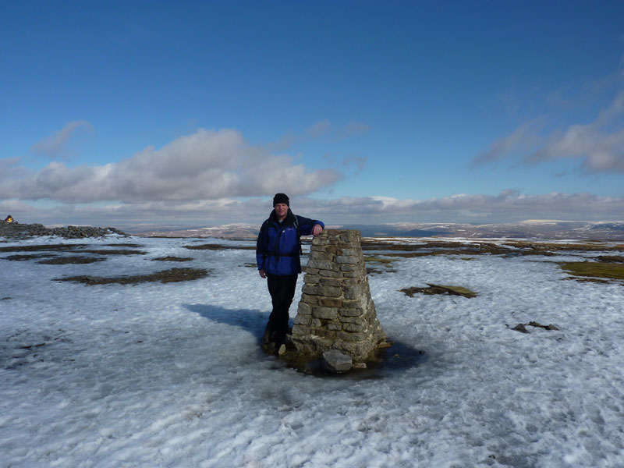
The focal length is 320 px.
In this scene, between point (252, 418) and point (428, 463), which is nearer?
point (428, 463)

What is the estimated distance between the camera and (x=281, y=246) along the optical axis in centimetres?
808

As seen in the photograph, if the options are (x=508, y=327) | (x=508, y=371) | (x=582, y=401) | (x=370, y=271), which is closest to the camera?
(x=582, y=401)

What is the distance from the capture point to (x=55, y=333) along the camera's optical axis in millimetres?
9570

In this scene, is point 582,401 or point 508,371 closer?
point 582,401

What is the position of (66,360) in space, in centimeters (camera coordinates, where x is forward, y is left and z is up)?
(768, 588, -304)

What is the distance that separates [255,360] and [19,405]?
4.42 metres

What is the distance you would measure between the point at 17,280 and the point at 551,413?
23603mm

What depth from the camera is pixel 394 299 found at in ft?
46.6

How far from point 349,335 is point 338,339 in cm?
34

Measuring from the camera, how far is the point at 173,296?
1479cm

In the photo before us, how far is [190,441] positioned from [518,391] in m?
6.07

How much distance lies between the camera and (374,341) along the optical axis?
344 inches

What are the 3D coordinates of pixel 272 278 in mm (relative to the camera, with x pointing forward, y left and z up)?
(8469, 1042, -1186)

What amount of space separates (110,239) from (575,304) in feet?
168

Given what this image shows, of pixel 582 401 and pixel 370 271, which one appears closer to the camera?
pixel 582 401

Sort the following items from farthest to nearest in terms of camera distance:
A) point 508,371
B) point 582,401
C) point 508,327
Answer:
point 508,327, point 508,371, point 582,401

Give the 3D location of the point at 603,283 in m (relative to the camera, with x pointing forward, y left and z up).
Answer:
(16.52, -15.02, -2.55)

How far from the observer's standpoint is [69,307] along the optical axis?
1242 cm

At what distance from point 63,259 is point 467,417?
30.5 m

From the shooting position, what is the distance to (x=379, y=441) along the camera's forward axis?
484cm

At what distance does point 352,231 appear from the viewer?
27.8 feet

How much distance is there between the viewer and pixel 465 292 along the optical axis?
14984 mm
